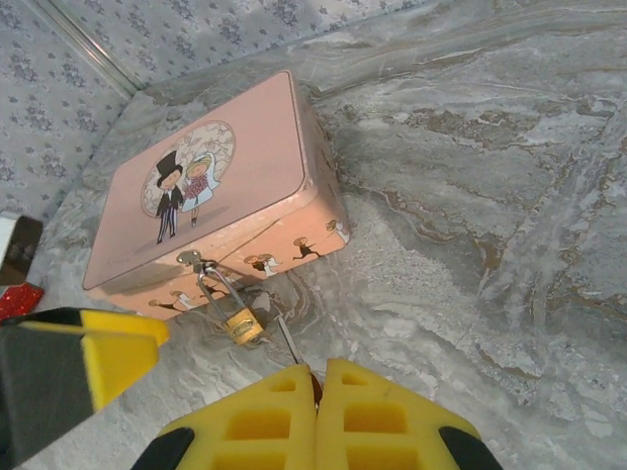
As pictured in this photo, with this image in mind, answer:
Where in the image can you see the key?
(287, 341)

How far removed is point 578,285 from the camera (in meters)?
0.251

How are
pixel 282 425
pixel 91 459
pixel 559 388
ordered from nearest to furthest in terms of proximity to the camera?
pixel 282 425, pixel 559 388, pixel 91 459

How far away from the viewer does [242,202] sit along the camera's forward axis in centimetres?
31.7

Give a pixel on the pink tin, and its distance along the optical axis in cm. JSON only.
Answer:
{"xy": [204, 178], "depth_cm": 36.2}

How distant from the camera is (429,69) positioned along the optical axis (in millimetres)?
428

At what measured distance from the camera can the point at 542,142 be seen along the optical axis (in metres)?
0.318

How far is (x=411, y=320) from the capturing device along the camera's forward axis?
0.956 feet

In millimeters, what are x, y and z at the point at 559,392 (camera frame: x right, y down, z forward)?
(143, 91, 227)

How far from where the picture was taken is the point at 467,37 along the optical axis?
0.425 m

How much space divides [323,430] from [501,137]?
1.110ft

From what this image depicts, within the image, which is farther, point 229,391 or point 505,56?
point 505,56

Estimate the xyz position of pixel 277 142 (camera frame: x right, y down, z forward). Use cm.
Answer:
(-3.1, -8.0, 33.8)

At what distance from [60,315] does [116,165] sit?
1.532 feet

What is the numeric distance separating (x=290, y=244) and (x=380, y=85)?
9.22 inches

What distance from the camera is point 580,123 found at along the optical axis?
0.310m

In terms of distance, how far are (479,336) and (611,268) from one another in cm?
9.1

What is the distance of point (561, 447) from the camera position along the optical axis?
214 millimetres

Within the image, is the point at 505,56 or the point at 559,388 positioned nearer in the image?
the point at 559,388
